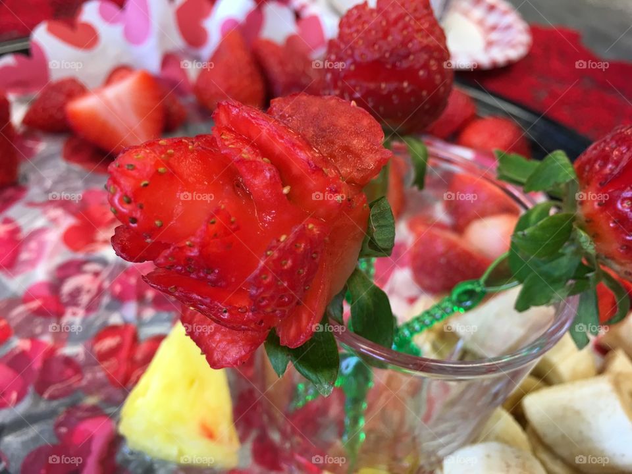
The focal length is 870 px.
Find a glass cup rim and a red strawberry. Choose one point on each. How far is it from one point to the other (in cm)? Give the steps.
Glass cup rim: at (479, 364), depth ≈ 19.1 cm
Red strawberry: at (244, 224), depth ≈ 15.1 cm
Difference across the image ≈ 5.7 cm
Depth difference = 19.1 - 15.1 = 4.0 cm
Distance = √(difference across the image² + depth difference²) = √(5.7² + 4.0²) = 7.0 cm
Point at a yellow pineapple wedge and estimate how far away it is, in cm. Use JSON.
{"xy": [182, 408], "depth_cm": 22.7}
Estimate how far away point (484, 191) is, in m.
0.245
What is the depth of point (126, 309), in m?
0.285
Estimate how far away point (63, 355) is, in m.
0.266
